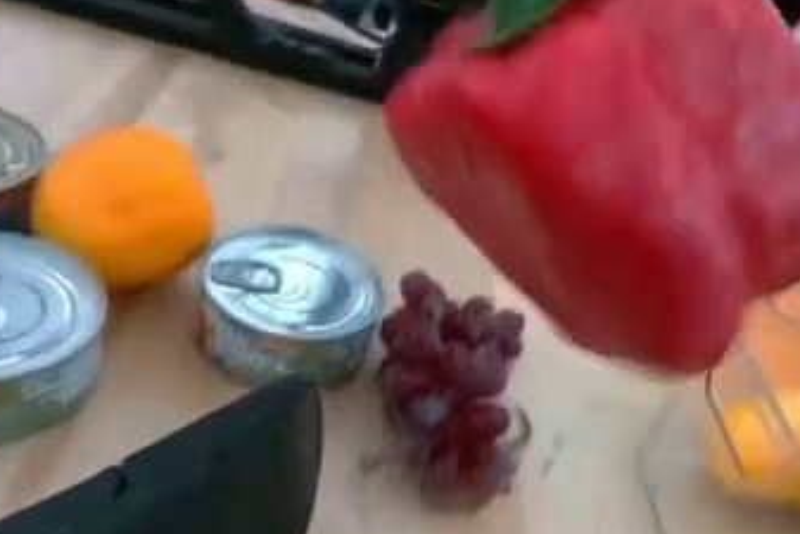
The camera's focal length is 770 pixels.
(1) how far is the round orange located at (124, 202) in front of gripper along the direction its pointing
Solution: ~221 mm
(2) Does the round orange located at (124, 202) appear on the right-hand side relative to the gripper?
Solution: no
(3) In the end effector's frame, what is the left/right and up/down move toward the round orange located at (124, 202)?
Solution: 172 mm to the left / 33 mm down
